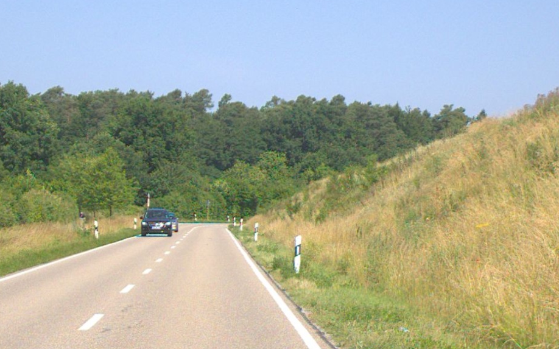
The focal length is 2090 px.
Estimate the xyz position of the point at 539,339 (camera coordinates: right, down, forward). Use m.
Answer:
(2.83, 1.79, 22.74)

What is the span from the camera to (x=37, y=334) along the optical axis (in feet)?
83.7

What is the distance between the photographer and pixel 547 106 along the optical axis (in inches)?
2637

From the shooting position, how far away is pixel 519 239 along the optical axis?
108 ft

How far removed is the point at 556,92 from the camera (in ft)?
220

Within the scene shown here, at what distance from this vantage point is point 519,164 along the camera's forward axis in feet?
180

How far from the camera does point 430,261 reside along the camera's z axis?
40047mm

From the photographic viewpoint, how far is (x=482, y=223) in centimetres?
4408

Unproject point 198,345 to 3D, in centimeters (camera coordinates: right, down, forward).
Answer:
(-91, 191, 2345)

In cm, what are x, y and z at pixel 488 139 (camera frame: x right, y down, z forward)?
(703, -116, 7024)

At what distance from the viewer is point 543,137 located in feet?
192

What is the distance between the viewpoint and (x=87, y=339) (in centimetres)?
2437
